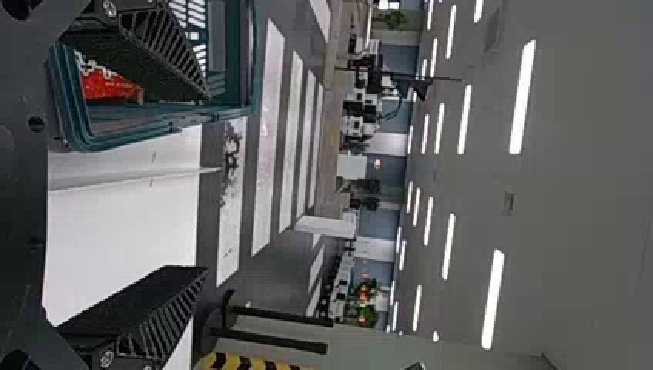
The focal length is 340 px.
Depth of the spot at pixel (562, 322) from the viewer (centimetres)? 260.3 cm
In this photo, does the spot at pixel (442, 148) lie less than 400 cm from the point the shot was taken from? nope
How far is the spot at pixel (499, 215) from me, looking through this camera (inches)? 160.7 in
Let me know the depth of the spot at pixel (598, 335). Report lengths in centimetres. 222.6 cm
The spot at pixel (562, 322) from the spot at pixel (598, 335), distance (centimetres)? 38.6 cm
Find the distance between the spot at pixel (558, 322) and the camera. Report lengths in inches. 104.8 in
